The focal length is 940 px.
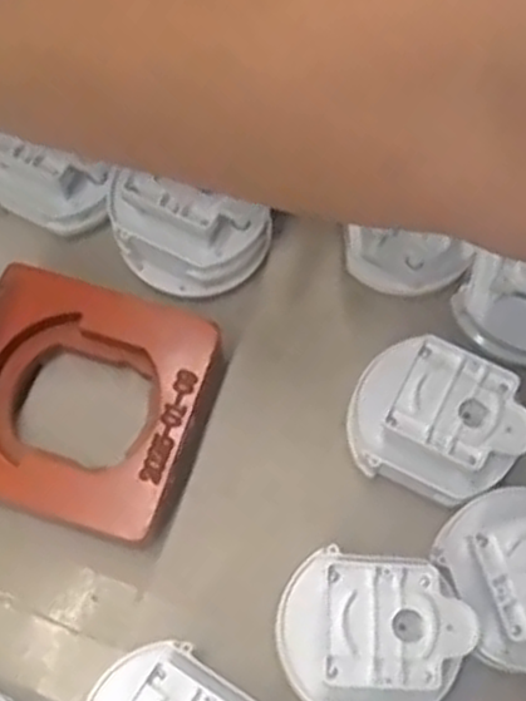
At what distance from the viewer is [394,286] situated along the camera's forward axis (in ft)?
1.387

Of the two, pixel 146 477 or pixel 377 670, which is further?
pixel 146 477

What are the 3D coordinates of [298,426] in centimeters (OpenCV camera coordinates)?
(1.6, 3.5, 42.2)

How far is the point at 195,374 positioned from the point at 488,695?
6.86 inches

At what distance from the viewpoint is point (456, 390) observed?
373 mm

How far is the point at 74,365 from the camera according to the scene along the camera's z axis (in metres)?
0.417

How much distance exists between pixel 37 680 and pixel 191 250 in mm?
189

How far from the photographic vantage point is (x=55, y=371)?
1.365 feet

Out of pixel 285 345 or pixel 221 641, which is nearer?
pixel 221 641

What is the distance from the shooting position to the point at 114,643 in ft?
1.233

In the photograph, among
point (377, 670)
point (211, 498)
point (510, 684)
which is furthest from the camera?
point (211, 498)

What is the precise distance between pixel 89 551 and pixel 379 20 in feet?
0.781

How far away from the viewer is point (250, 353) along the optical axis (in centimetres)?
43.3

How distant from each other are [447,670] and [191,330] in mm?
170

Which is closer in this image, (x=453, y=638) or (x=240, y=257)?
(x=453, y=638)

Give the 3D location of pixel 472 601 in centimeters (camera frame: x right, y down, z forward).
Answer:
(8.1, 9.7, 36.2)

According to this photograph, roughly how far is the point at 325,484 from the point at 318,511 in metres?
0.012

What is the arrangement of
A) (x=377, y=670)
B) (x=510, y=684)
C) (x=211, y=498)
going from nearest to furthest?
(x=377, y=670)
(x=510, y=684)
(x=211, y=498)

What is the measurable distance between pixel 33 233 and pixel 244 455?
144 millimetres

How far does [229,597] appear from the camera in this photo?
38.9 cm

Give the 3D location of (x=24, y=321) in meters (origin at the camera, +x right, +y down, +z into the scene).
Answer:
(-0.102, -0.012, 0.399)

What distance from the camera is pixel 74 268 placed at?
0.436m

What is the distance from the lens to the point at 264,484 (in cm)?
41.2
